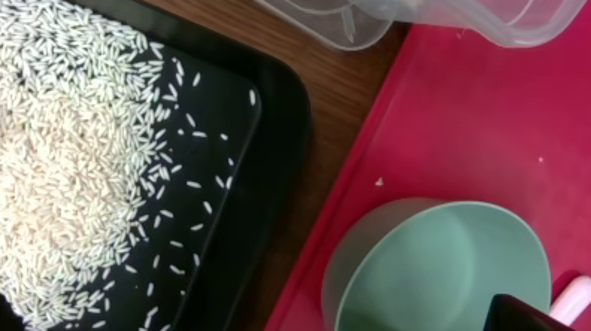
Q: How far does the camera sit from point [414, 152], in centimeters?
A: 26.9 centimeters
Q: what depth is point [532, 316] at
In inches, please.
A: 3.3 inches
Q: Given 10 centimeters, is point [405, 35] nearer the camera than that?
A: no
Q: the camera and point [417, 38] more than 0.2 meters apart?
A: yes
